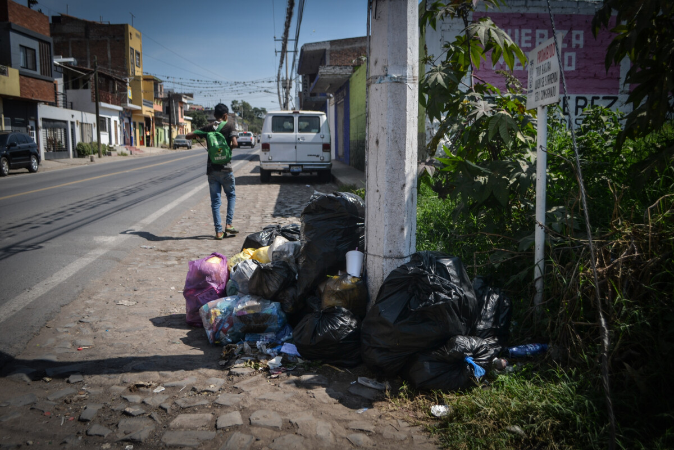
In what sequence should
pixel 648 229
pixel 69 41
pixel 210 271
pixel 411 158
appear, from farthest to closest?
pixel 69 41 > pixel 210 271 > pixel 411 158 > pixel 648 229

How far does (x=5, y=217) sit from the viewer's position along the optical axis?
8555mm

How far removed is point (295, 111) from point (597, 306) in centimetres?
1200

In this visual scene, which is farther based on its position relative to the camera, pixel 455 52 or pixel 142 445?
pixel 455 52

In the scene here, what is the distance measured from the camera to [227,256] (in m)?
5.84

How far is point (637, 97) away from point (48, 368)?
4.12m

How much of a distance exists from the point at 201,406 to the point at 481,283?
2.03 metres

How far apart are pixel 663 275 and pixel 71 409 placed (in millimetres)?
3329

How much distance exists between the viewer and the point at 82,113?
36.2 metres

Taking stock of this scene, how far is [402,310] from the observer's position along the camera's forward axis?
9.21ft

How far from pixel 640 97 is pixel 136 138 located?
5827 centimetres

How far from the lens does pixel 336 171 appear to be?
56.5ft

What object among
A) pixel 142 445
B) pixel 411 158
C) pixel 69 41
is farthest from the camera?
pixel 69 41

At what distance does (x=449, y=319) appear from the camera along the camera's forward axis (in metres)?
2.74

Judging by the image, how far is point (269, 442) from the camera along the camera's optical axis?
229cm

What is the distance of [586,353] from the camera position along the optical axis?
2594mm

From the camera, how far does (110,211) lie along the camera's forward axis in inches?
364

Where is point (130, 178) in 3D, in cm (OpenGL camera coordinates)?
(-748, 169, -1700)

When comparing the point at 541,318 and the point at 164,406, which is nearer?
the point at 164,406

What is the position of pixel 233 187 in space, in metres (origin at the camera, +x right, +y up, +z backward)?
(-1.54, 0.56, -6.99)

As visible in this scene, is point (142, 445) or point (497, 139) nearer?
point (142, 445)

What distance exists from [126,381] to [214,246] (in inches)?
144

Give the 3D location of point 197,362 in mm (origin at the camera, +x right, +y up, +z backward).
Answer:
(-948, -936, -3207)
